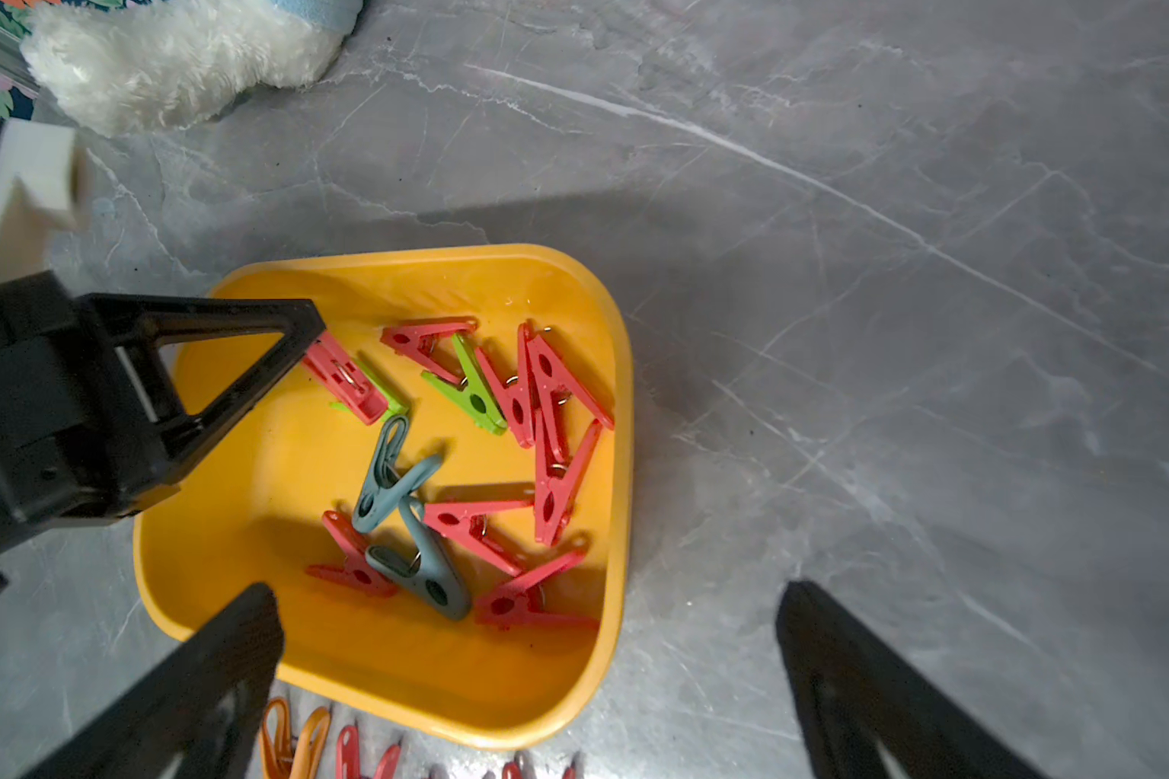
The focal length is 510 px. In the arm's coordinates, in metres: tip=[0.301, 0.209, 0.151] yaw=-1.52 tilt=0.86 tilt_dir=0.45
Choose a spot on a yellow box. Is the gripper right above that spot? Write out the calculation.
Yellow box: pixel (487, 687)
Spot straight below the gripper: (619, 563)
Gap right in the image ≈ -0.056 m
Gap up in the image ≈ -0.044 m
Image right, in the arm's axes = (cos(yaw), sin(yaw)) = (cos(-1.52), sin(-1.52)) = (0.051, -0.999)
Image up, in the arm's axes = (-sin(yaw), cos(yaw)) = (0.999, 0.051)
Move = gap right · image right + gap up · image up = -0.056 · (0.051, -0.999) + (-0.044) · (0.999, 0.051) = (-0.047, 0.054) m
Goal = tip + move = (0.301, 0.209) + (-0.047, 0.054) = (0.254, 0.263) m
Distance to move = √((-0.047)² + 0.054²) = 0.072 m
Lined up (within 0.02 m)? 0.072 ≥ 0.02, so no
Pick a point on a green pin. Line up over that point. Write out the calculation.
Green pin: pixel (471, 398)
Spot straight below the gripper: (619, 563)
Gap right in the image ≈ -0.083 m
Gap up in the image ≈ 0.062 m
Image right, in the arm's axes = (cos(yaw), sin(yaw)) = (cos(-1.52), sin(-1.52)) = (0.051, -0.999)
Image up, in the arm's axes = (-sin(yaw), cos(yaw)) = (0.999, 0.051)
Move = gap right · image right + gap up · image up = -0.083 · (0.051, -0.999) + 0.062 · (0.999, 0.051) = (0.058, 0.086) m
Goal = tip + move = (0.301, 0.209) + (0.058, 0.086) = (0.359, 0.295) m
Distance to move = √(0.058² + 0.086²) = 0.104 m
Lined up before moving (within 0.02 m)? 0.104 ≥ 0.02, so no
